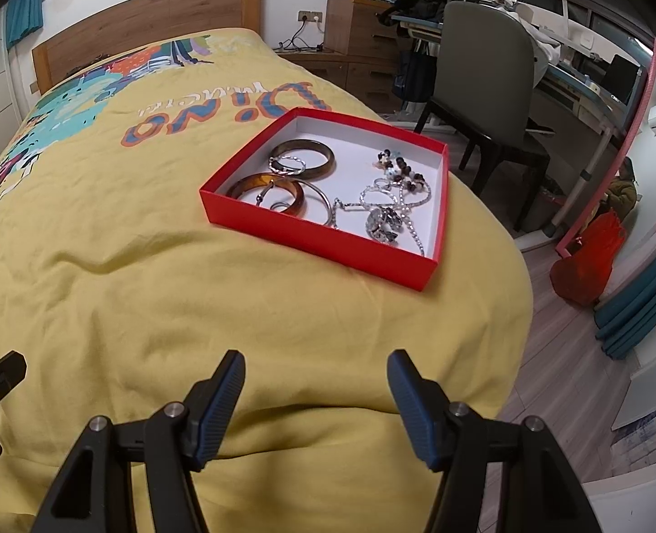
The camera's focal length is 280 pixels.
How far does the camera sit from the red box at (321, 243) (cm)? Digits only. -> 20.8
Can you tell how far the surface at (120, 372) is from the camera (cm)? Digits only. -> 13.7
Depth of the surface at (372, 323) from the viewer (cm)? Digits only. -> 18.9
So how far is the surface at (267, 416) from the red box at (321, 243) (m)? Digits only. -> 0.126
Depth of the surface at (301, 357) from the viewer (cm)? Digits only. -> 17.1
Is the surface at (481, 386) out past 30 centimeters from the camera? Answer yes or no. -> No
